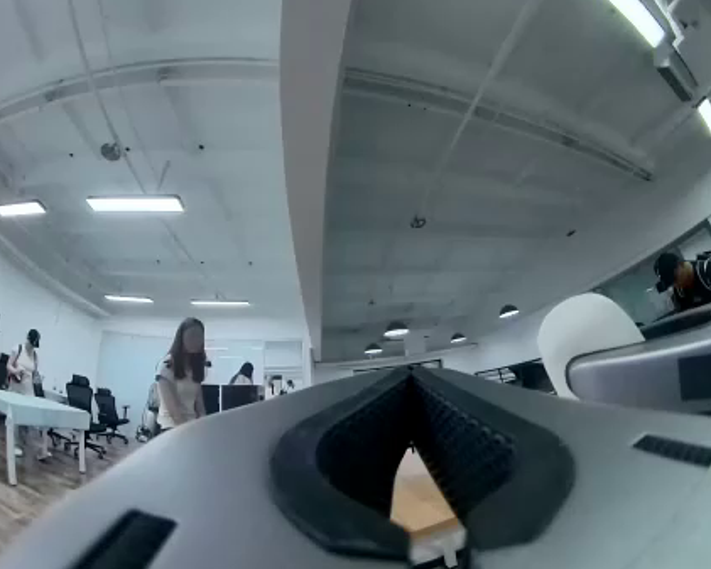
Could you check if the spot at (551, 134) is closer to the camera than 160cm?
no
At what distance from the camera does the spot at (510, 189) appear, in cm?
311.9
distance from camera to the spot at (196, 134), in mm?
2280
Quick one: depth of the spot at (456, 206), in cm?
348.9
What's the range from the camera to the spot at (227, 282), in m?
5.606
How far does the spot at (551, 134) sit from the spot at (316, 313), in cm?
373.6
